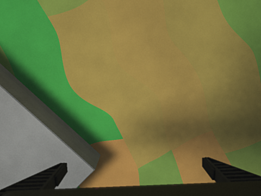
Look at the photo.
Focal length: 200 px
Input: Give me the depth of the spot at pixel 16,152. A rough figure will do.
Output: Somewhere near 7 inches.
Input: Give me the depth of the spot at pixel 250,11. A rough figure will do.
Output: Somewhere near 8 inches.
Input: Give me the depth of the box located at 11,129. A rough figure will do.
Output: Somewhere near 7 inches.
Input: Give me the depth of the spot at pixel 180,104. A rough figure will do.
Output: Somewhere near 8 inches.
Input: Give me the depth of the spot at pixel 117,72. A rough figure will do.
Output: Somewhere near 8 inches.
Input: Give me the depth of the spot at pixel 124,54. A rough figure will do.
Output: Somewhere near 8 inches.
